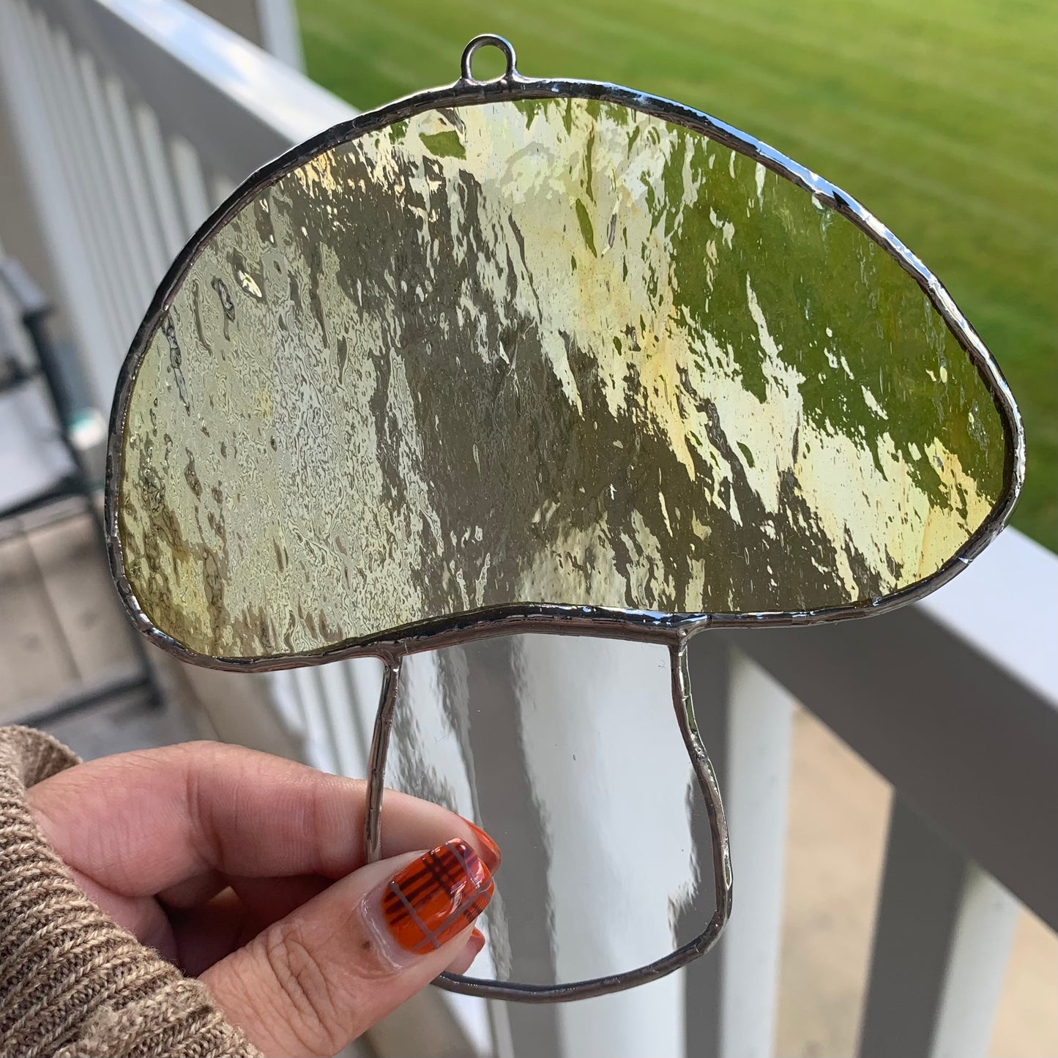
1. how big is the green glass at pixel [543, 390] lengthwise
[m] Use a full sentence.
The maximum extent of the green glass at pixel [543, 390] is roughly 0.135 meters.
